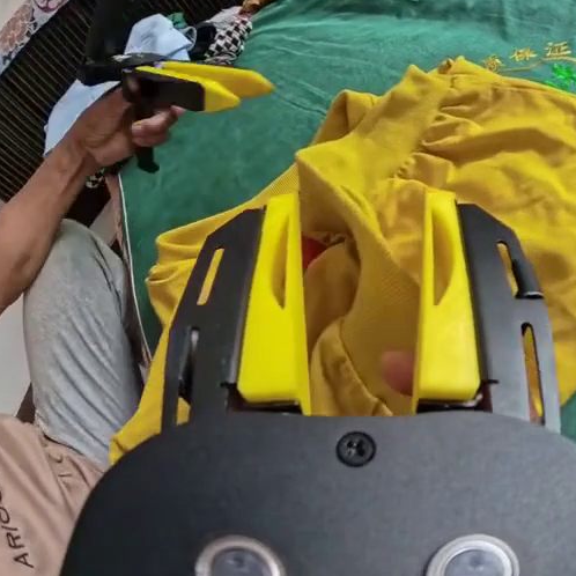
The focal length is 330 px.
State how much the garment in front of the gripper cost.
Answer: Can't tell from the photo
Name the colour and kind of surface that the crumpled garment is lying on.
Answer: A green cloth surface
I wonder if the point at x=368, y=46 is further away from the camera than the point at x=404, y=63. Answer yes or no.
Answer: Yes.
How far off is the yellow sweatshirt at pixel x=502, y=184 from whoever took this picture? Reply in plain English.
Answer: 236 mm or so.
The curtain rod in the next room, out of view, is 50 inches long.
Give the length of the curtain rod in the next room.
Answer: 50 inches
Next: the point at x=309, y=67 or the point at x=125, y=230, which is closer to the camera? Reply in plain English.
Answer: That would be the point at x=309, y=67.
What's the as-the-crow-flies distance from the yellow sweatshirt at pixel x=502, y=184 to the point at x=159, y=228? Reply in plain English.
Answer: 597 mm or so.
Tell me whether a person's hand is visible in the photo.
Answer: Yes, a person's hand is visible at the upper left.
